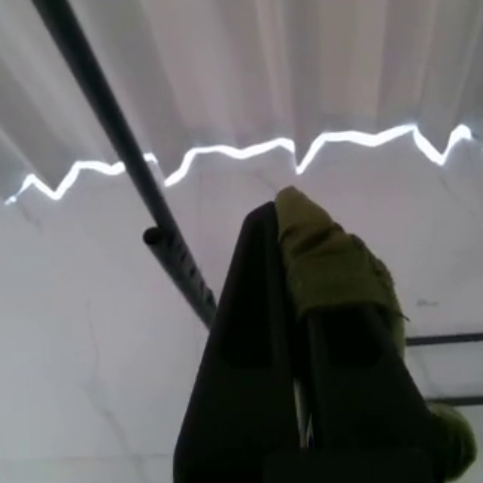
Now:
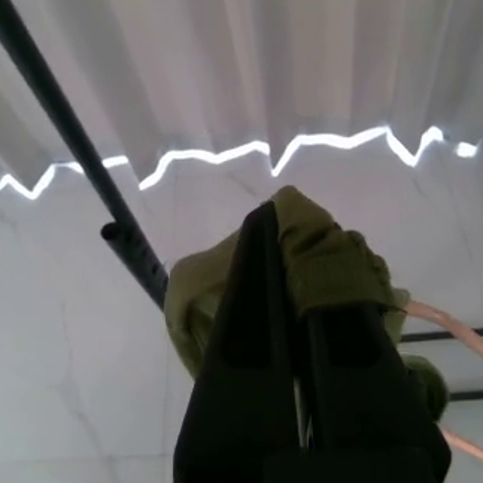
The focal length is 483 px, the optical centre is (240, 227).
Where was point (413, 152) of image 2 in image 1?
[441, 150]
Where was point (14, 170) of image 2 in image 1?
[37, 170]
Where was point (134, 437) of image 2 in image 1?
[160, 436]
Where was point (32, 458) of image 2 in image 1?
[59, 455]
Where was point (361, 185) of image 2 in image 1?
[387, 184]
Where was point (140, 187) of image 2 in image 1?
[166, 183]
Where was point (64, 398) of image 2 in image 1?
[90, 396]
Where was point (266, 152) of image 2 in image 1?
[290, 149]
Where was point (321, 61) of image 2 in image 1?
[348, 59]
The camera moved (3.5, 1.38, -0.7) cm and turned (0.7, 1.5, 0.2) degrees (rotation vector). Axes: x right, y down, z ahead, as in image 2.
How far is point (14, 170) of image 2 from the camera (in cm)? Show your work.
In image 1: (37, 170)
Lens distortion: small
Corrected for the turn = (37, 170) rotated by (-0.7, -1.5, -0.2) degrees = (22, 176)
Parallax in x = 22 - 14 = 8 px, too small to triangulate
Depth by eye ≈ 150.0 cm
